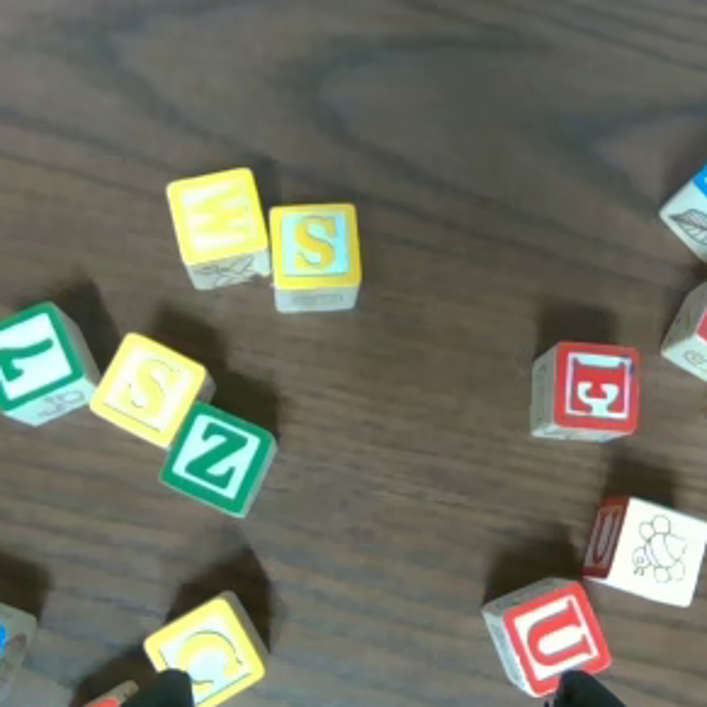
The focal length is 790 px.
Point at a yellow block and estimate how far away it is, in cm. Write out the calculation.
Location: (205, 645)
Endpoints: (185, 614), (233, 696)
Span in the image = sqrt((233 - 185)**2 + (696 - 614)**2) = 95 px
Actual span ~ 3.0 cm
Distance = focal length * actual span / span in the image = 790 * 3.0 / 95 = 24.9 cm
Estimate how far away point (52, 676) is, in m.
0.278
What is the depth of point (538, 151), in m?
0.316
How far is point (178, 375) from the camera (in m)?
0.264
